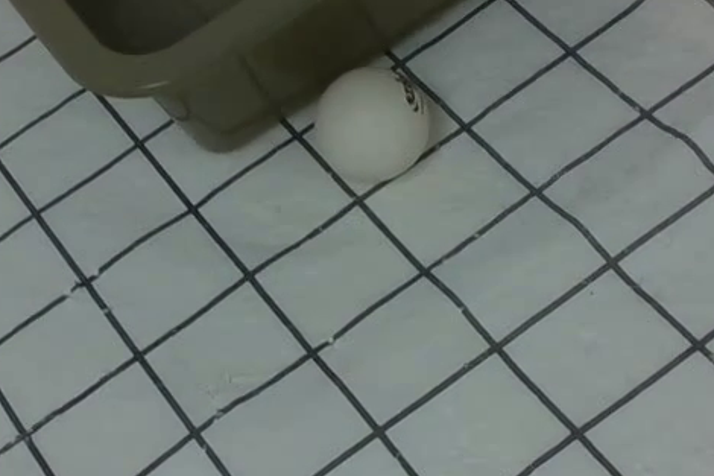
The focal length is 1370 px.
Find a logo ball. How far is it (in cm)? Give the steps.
Location: (371, 123)
Edge pixels: (327, 159), (423, 87)
Apparent size = sqrt((423 - 327)**2 + (159 - 87)**2) = 120 px
Physical size ~ 4.1 cm
Depth = focal length * physical size / apparent size = 1370 * 4.1 / 120 = 46.8 cm
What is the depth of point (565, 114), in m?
0.481
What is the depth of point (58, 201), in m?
0.516
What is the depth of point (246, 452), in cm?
44.5
